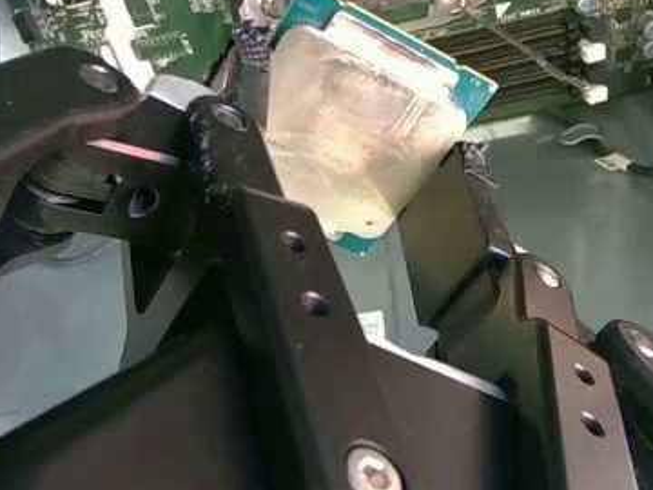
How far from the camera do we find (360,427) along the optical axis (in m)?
0.068

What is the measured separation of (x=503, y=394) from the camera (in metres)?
0.098

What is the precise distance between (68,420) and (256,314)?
0.072ft

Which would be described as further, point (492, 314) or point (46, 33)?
point (46, 33)

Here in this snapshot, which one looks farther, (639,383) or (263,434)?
(639,383)

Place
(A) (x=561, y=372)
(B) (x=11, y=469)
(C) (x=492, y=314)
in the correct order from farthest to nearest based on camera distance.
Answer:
(C) (x=492, y=314) > (A) (x=561, y=372) > (B) (x=11, y=469)

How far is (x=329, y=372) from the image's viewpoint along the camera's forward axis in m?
0.072

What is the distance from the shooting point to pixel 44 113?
89 mm

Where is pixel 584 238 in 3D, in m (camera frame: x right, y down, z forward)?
(0.094, -0.003, 0.266)

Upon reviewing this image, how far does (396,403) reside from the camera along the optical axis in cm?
8.3

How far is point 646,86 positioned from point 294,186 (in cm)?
22.5

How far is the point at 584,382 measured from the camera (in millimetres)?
98

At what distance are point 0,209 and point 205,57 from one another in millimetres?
229

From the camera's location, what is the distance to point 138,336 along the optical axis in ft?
0.335

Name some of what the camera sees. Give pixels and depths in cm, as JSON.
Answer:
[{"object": "thin lever rod", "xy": [552, 68], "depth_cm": 30.4}, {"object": "cpu", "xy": [360, 118], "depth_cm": 14.4}]

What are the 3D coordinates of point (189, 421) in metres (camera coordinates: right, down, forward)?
(-0.013, 0.016, 0.068)

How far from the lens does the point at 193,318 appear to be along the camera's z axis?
0.308 ft

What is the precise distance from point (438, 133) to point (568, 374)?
65 millimetres
